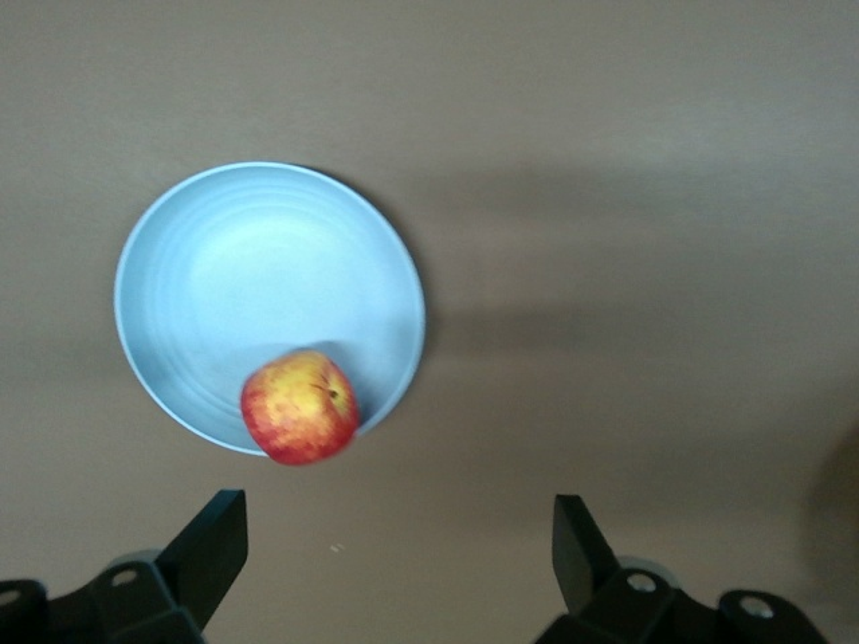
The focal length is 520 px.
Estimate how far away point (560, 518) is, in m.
0.141
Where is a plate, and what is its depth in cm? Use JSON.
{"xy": [257, 282], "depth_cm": 35.3}
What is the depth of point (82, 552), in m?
0.413
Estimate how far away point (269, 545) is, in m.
0.419
